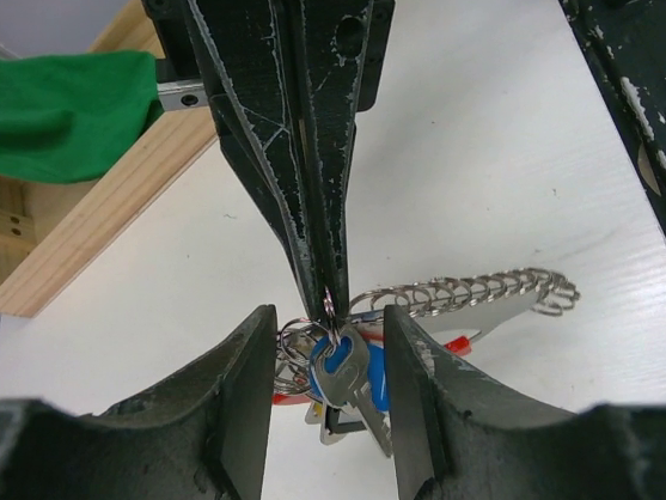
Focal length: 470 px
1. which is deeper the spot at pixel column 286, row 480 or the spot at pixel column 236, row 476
It would be the spot at pixel column 286, row 480.
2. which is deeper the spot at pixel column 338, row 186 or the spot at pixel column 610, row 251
It would be the spot at pixel column 610, row 251.
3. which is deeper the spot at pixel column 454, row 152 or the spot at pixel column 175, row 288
It would be the spot at pixel column 175, row 288.
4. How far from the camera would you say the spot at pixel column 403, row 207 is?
It's about 33.9 centimeters away.
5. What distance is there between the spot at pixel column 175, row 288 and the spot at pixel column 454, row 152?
About 28.0 centimeters, straight-line.
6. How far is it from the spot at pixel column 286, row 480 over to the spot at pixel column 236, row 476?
Best guess: 27.0 centimeters.
